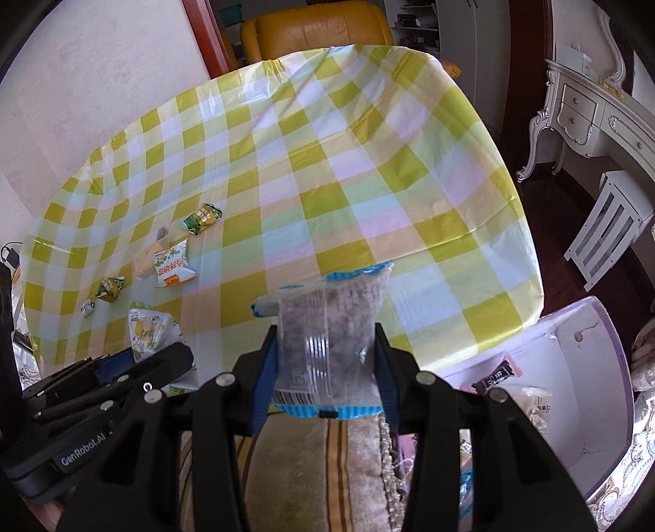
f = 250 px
Which sits further from the lens, the striped cushion located at (310,470) or the orange-and-white packet located at (172,266)?
Answer: the orange-and-white packet
Is point (394,364) nearer to the point the photo was taken from than the checked tablecloth located at (327,163)?
Answer: yep
What distance separates point (338,75) from the camera?
Answer: 40.2 centimeters
Which is nearer to us in this shot, point (418,428) or point (468,177)?
Answer: point (418,428)
How far from the camera would you say point (522,366) is?
Answer: 26.2 centimeters
